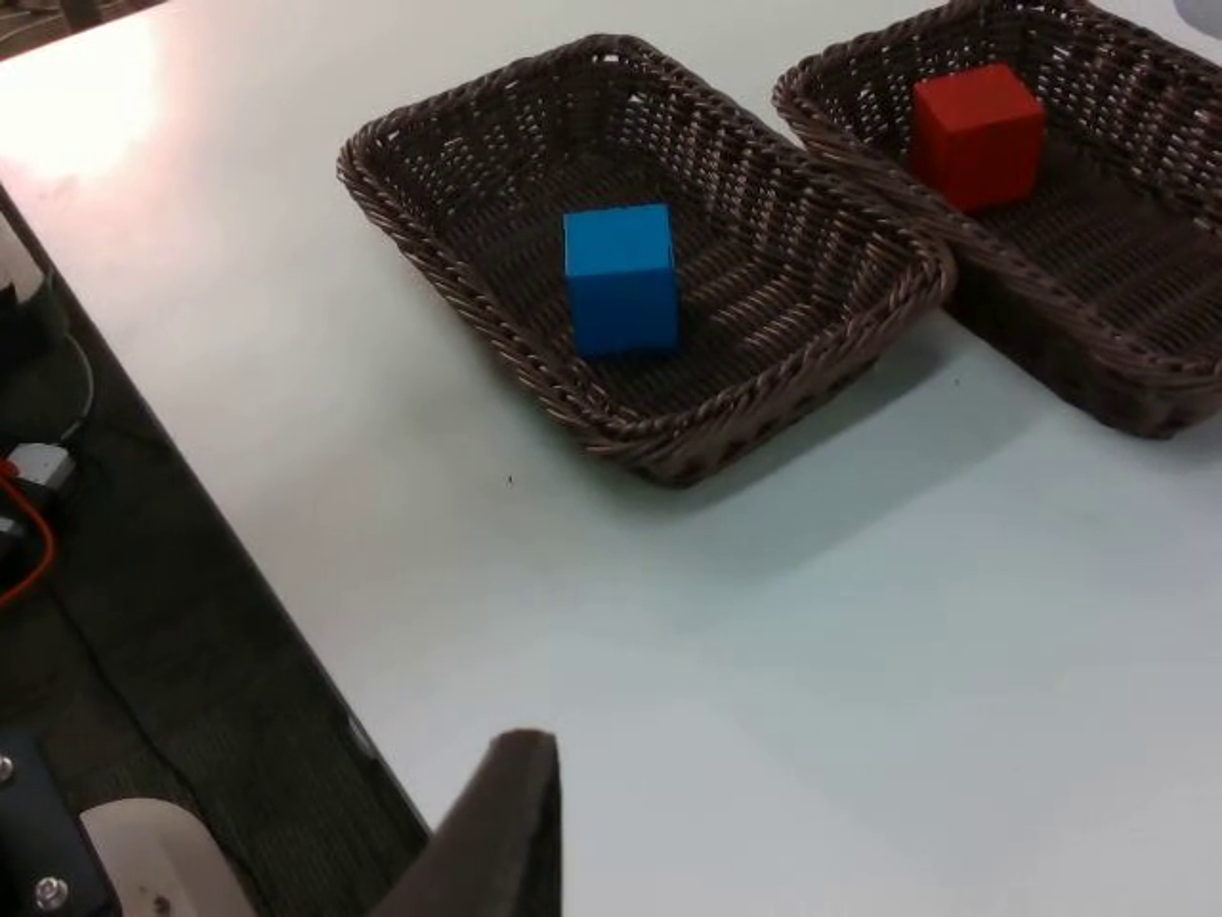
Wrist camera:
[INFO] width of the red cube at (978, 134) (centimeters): 6.2
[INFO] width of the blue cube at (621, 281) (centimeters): 5.1
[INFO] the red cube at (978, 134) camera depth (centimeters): 57.1
